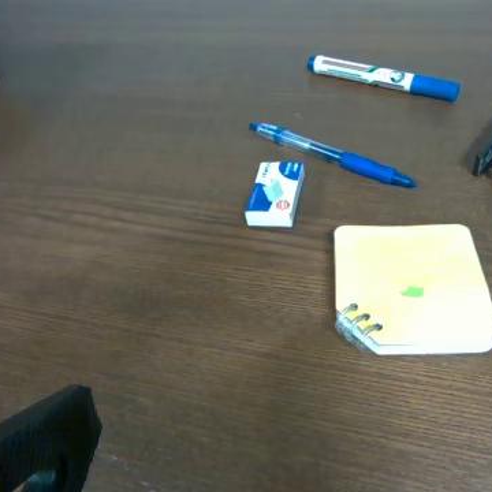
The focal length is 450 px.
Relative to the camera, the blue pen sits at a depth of 12.5 in.
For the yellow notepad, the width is 3.2 in.
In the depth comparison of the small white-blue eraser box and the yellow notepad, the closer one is the yellow notepad.
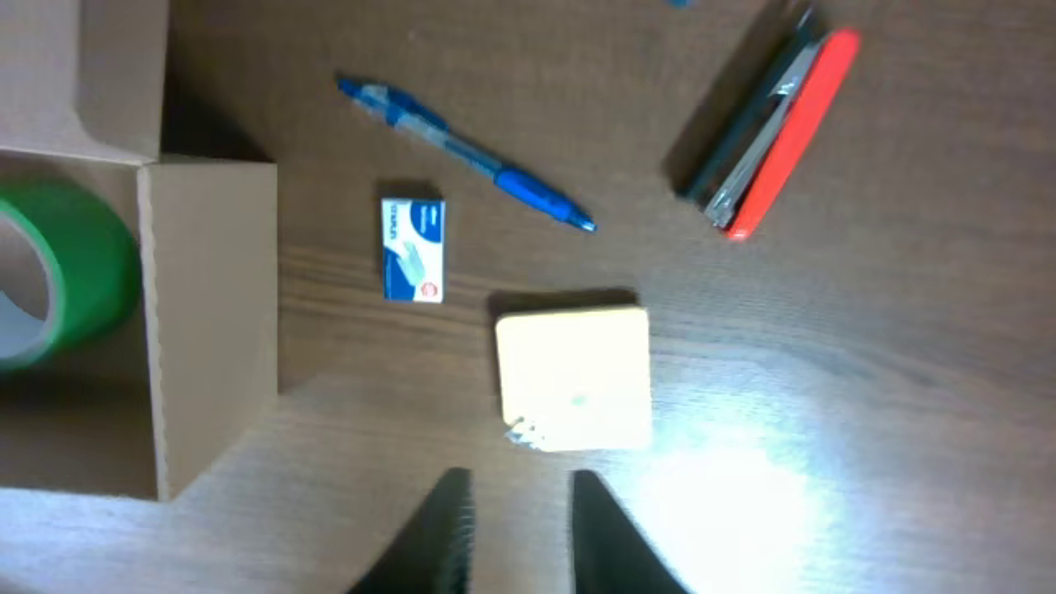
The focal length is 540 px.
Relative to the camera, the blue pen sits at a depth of 10.3 in.
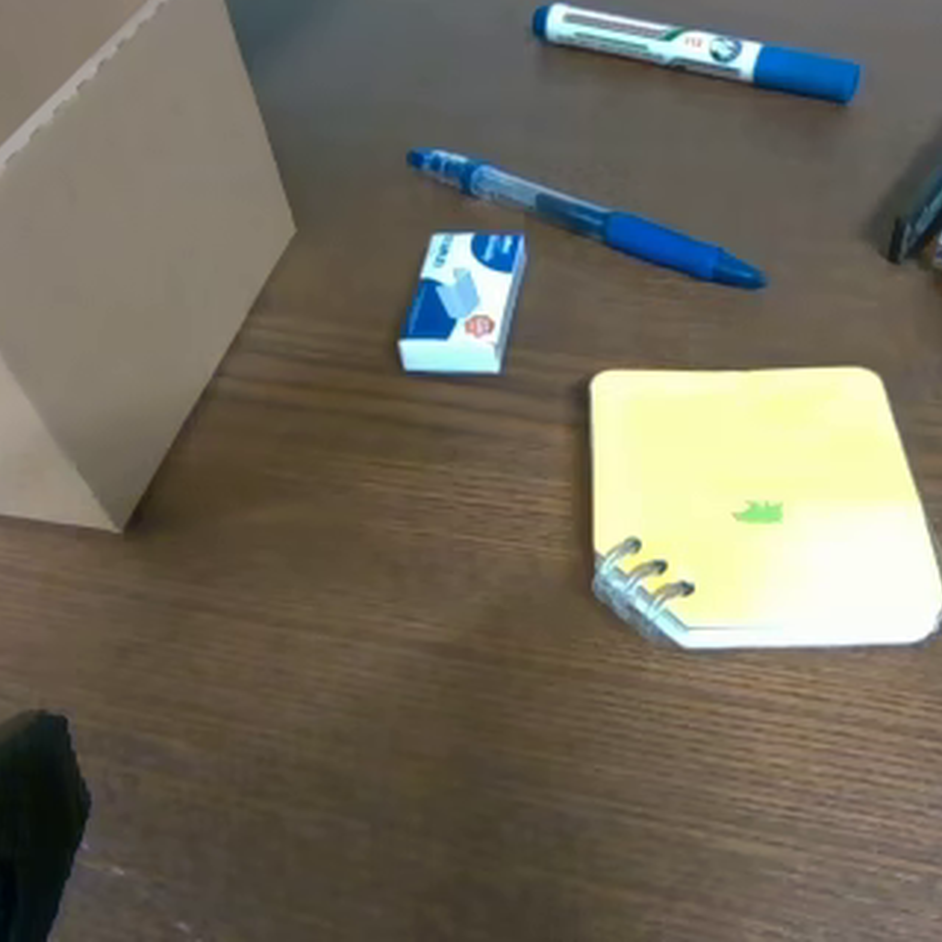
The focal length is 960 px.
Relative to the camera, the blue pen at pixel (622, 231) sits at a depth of 12.6 in.
